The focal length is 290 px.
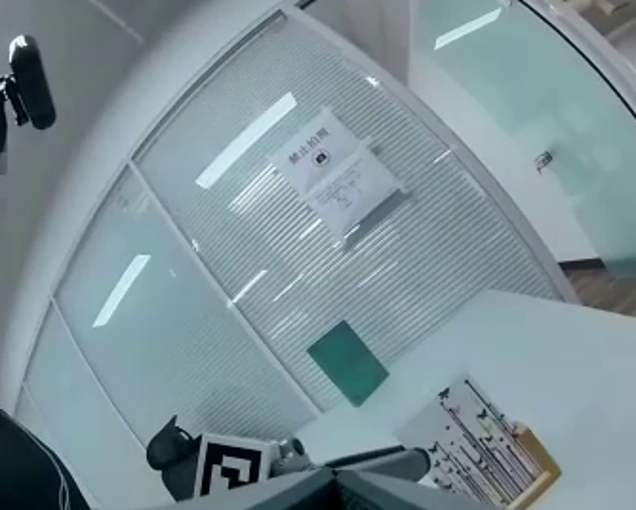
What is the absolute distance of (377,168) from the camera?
115.5 cm

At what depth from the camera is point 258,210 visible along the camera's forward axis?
4.200 feet

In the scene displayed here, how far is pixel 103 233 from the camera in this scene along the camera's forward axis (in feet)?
5.06

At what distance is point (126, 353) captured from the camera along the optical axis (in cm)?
143.0

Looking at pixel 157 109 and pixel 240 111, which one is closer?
pixel 240 111

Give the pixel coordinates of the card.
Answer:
(482, 448)

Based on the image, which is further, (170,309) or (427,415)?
(170,309)

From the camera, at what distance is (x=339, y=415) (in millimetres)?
894

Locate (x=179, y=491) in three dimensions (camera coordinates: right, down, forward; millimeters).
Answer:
(-670, 1028, 958)

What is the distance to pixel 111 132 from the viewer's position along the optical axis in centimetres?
163.2

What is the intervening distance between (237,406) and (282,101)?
4.695 ft

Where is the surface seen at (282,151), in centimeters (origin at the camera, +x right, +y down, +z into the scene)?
(-15.3, -45.2, 127.1)

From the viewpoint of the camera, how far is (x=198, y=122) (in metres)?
1.43

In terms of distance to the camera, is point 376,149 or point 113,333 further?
point 113,333

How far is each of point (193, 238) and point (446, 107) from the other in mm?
2328

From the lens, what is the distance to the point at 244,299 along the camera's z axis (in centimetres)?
125.9

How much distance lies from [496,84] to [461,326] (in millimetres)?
1850

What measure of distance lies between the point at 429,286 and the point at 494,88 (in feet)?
5.53
